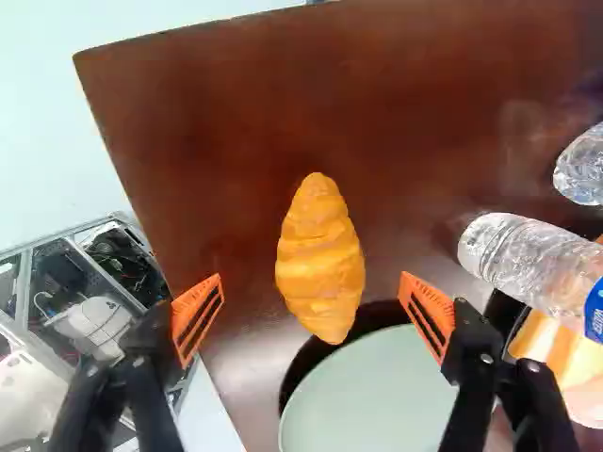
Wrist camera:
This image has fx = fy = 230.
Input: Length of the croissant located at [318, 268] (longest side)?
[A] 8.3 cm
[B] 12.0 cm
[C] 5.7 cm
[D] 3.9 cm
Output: B
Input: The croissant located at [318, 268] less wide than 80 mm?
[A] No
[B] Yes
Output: B
